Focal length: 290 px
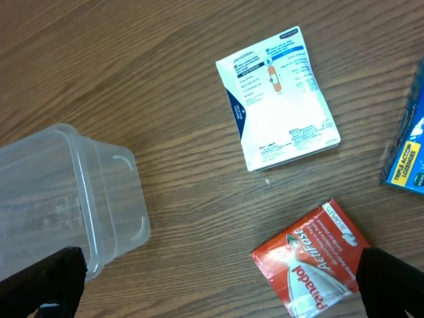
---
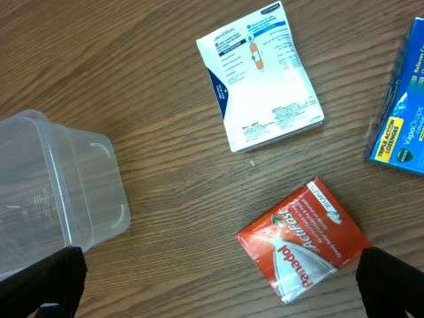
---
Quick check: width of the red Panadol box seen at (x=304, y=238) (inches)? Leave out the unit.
3.3
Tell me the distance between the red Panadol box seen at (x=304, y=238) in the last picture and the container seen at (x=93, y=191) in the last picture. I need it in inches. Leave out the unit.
7.3
